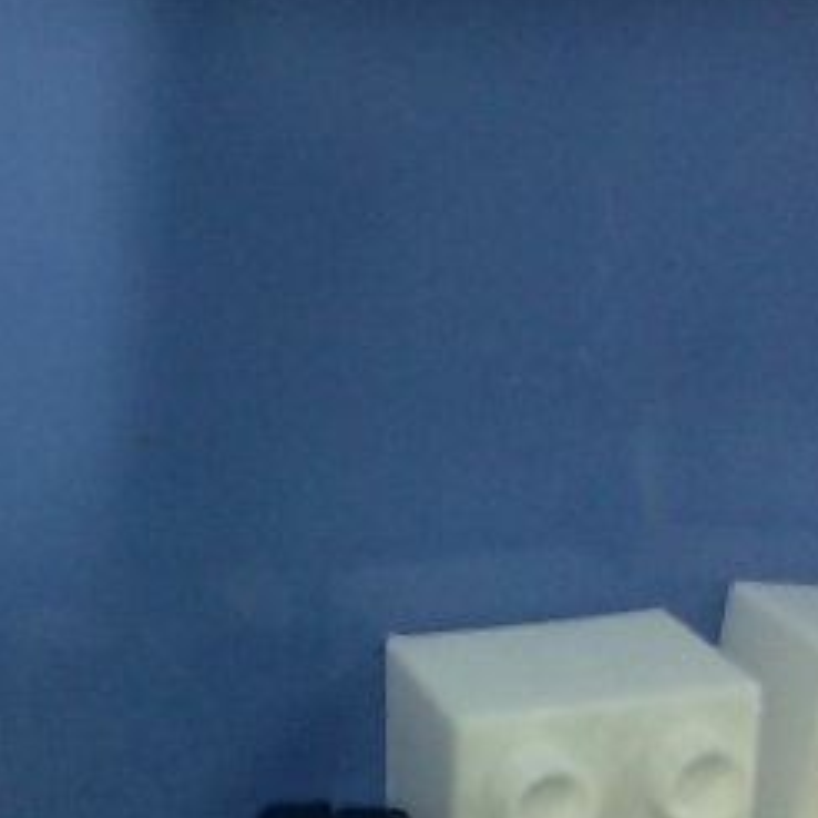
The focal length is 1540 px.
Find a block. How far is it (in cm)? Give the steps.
Location: (570, 759)
Edges: (390, 799), (749, 799)
Size in the image = 749 − 390 = 359 px
Actual size ≈ 3.6 cm
Depth = focal length × actual size / size in the image = 1540 × 3.6 / 359 = 15.4 cm
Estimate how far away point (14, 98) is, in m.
0.141
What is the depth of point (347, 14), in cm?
14.7
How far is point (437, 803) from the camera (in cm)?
15.1
